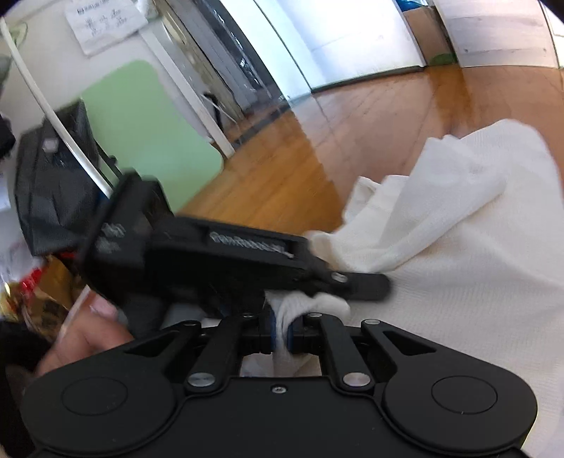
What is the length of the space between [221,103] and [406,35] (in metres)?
1.733

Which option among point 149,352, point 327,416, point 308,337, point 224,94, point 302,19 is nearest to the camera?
point 327,416

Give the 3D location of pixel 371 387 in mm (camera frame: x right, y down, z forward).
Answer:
(22, 33, 54)

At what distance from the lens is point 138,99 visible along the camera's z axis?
70.6 centimetres

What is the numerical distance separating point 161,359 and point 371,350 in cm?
6.4

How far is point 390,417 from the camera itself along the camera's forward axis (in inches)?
1.72

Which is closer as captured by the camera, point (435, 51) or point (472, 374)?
point (472, 374)

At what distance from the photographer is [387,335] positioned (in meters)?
0.082

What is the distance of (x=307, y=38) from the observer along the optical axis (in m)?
1.017

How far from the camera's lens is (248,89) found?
202.2 centimetres

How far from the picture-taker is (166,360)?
0.063 m

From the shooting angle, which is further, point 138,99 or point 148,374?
point 138,99

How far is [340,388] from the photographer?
5.5 centimetres

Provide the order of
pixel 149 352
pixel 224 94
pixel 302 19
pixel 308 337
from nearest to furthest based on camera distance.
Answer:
1. pixel 149 352
2. pixel 308 337
3. pixel 302 19
4. pixel 224 94

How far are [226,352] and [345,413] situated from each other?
38mm

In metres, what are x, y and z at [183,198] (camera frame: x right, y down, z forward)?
(-0.342, -0.170, 0.898)

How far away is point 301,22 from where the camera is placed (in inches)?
37.12

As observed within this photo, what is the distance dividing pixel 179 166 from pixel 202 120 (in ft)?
0.758

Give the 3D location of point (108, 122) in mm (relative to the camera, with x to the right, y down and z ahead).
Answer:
(-546, -397, 650)

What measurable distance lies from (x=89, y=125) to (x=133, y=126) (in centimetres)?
16.3

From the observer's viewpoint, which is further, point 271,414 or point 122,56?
point 122,56

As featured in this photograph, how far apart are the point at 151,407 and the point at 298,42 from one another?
150.5cm

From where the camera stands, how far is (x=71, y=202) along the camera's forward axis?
2.007ft
